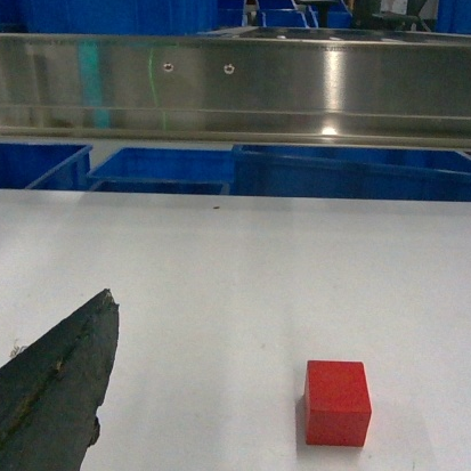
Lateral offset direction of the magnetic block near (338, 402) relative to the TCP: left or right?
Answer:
right
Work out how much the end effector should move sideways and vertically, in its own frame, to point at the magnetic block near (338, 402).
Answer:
right 3.1 cm, then down 15.8 cm
